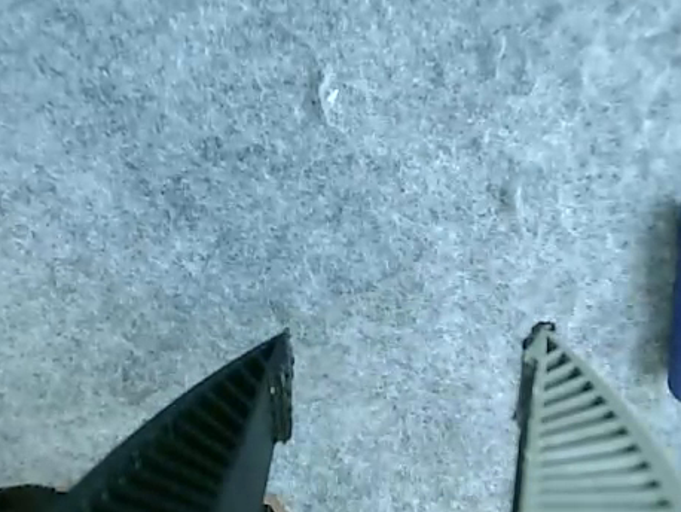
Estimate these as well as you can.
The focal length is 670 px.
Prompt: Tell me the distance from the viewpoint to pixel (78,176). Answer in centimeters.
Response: approximately 14.1cm

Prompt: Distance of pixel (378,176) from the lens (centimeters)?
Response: approximately 14.1cm

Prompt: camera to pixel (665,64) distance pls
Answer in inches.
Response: approximately 5.2in

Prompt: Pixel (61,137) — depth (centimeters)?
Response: approximately 13.8cm

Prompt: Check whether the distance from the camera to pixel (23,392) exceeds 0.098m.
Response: yes

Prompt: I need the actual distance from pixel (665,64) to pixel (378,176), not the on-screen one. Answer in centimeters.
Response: approximately 5.9cm

